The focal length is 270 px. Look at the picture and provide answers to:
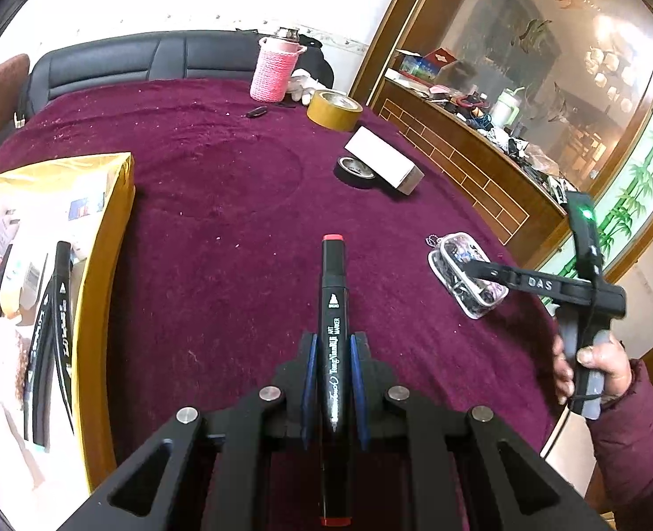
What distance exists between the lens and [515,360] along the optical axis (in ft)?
0.79

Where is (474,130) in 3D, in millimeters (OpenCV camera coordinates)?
(592, -547, 880)

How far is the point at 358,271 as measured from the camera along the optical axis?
25.2cm

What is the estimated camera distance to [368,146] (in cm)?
35.5

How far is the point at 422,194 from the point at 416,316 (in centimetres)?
26.3

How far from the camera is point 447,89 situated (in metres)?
1.11

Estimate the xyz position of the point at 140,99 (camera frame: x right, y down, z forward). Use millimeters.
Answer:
(-372, -329, 369)

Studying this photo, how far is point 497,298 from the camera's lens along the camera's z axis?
0.26 meters

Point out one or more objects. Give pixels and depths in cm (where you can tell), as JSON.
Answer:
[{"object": "maroon tablecloth", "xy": [229, 220], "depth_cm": 24.1}, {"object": "gold box", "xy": [108, 255], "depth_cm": 14.7}, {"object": "black marker", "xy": [333, 348], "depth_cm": 11.7}, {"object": "clear pouch", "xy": [466, 279]}]

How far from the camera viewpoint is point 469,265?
266mm

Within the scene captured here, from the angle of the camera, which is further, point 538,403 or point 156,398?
point 538,403

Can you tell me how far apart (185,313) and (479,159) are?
1098 mm

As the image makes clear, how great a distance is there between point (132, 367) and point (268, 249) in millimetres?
148

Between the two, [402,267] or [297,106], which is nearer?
[402,267]

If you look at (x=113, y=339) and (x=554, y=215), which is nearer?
(x=113, y=339)

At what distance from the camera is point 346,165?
0.36 metres

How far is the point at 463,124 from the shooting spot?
2.939 feet

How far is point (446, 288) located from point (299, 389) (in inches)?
9.44
